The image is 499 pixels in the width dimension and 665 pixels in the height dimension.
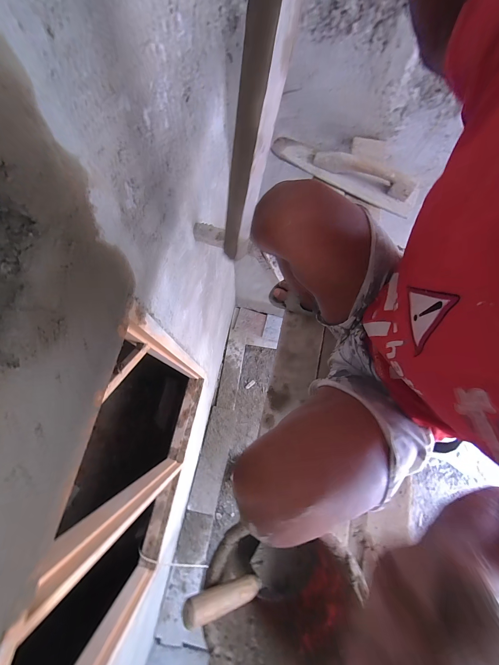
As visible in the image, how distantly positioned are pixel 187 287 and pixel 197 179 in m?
0.345

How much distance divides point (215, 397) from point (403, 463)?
2.329 m

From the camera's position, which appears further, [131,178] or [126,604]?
[126,604]

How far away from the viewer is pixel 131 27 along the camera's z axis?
389mm

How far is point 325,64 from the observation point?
74.3cm

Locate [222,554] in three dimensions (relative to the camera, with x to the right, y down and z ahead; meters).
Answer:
(-0.043, 0.354, 0.411)

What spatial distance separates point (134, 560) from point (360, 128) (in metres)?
2.308

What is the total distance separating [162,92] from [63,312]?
0.483 meters

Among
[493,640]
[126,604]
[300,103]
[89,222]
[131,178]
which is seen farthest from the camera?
[126,604]

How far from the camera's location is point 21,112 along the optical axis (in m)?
0.243

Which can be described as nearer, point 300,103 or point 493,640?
point 493,640

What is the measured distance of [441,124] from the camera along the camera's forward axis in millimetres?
859

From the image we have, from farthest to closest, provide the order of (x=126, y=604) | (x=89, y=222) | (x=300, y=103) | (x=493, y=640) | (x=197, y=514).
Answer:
(x=197, y=514)
(x=126, y=604)
(x=300, y=103)
(x=89, y=222)
(x=493, y=640)

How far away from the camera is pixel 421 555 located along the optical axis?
170 mm

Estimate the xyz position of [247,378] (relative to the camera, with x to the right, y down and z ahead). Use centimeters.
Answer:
(-2.0, 47.6, 266.9)

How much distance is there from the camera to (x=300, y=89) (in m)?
0.798

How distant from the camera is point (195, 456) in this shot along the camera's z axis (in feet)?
7.770

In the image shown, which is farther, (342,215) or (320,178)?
(320,178)

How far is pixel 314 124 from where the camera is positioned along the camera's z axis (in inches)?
34.66

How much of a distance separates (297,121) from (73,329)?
963mm

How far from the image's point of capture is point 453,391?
0.721ft

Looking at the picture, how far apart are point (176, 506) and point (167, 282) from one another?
2206 mm

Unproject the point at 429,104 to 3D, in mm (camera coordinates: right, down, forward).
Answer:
(569, -722, 815)
